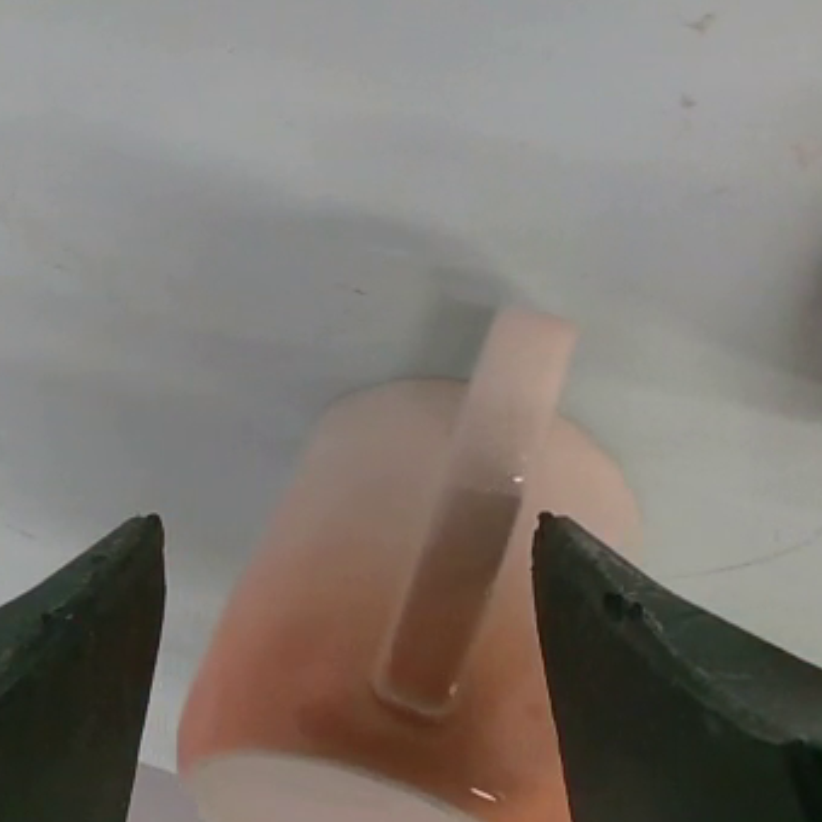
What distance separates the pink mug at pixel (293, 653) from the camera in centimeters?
Close to 16.6 cm.
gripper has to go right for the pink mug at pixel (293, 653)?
No
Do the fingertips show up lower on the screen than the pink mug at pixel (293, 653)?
No.
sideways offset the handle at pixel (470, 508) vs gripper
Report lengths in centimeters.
2.0 cm to the right to line up with the handle at pixel (470, 508).
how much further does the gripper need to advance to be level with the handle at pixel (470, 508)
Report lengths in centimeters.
The handle at pixel (470, 508) is 0.8 cm ahead.
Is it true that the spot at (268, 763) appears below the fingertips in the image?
Yes.
